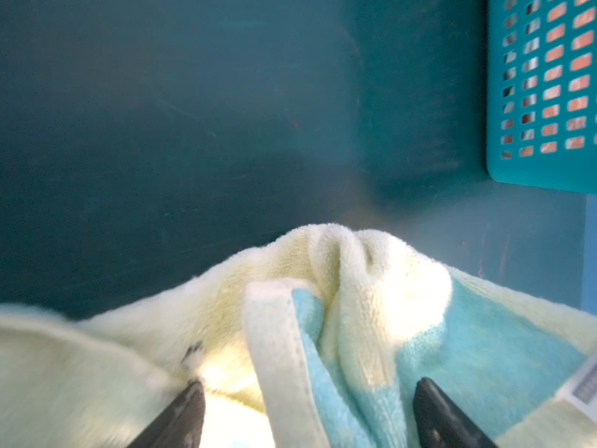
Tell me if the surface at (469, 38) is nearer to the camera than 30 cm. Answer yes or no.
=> yes
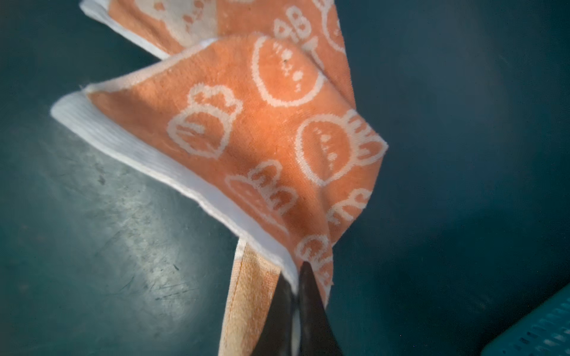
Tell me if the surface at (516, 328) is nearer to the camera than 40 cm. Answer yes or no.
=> yes
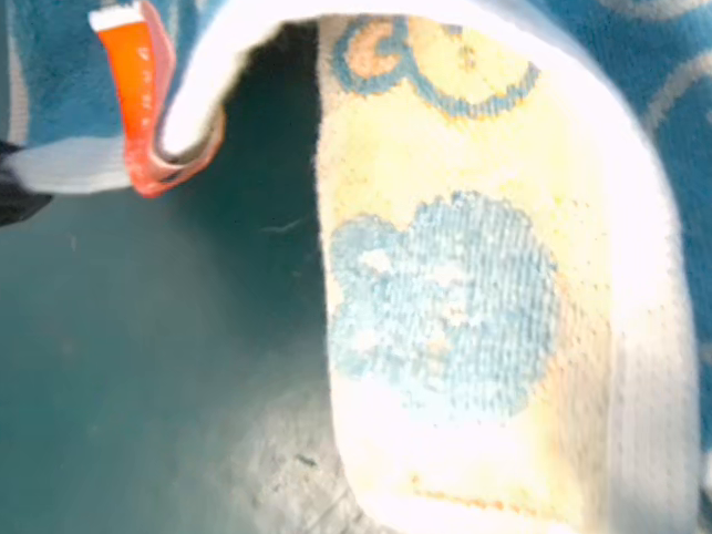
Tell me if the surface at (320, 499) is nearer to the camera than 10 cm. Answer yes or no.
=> no
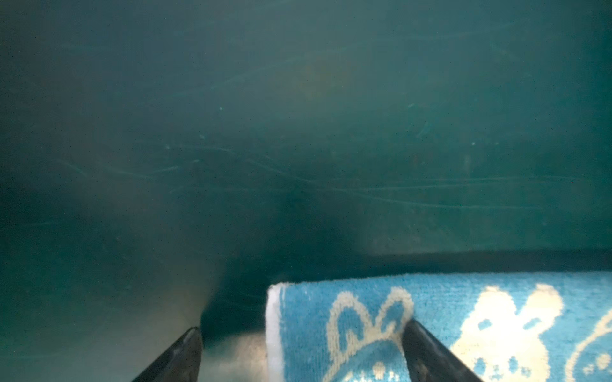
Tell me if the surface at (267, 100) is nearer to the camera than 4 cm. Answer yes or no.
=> no
